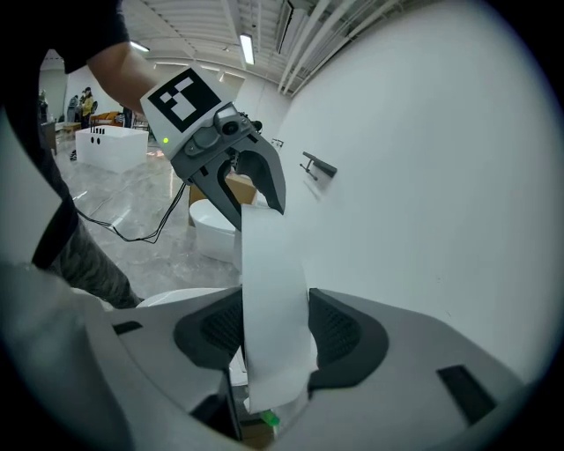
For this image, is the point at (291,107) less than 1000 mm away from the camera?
Nope.

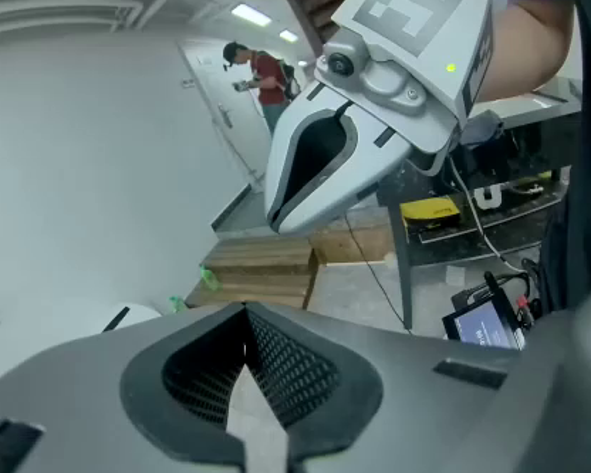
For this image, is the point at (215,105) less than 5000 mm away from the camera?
Yep.

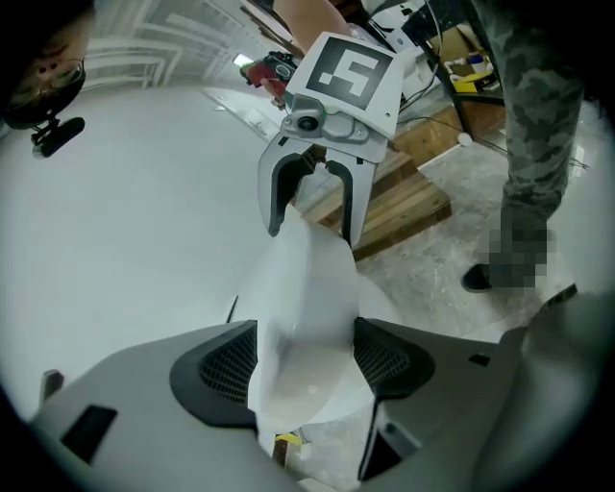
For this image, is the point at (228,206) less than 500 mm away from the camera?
Nope.

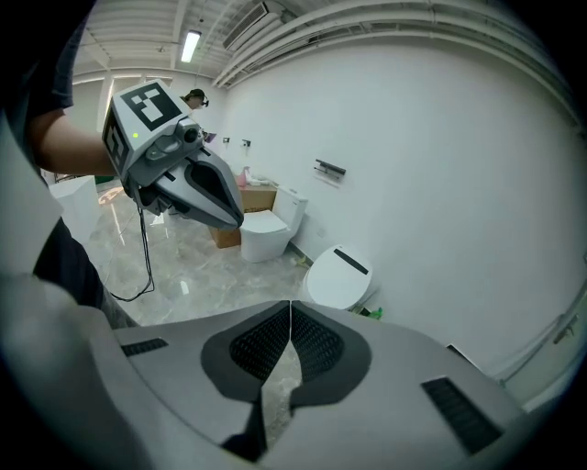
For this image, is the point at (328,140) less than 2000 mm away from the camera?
Yep.

